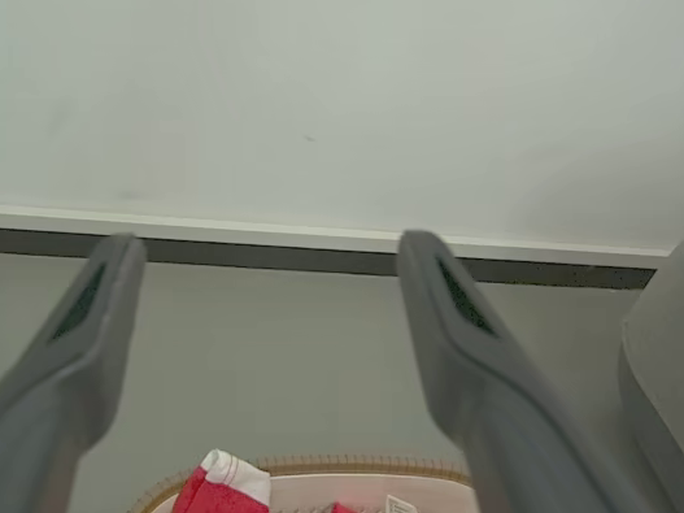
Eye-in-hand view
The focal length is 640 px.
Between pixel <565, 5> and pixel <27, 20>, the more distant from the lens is pixel <565, 5>.
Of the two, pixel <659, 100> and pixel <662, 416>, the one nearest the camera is pixel <662, 416>.
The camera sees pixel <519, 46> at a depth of 69.5 cm.
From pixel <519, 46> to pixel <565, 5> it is 5.8 cm.
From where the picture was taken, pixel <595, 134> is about 79.0 cm away.
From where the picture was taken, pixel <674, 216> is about 90.6 cm away.
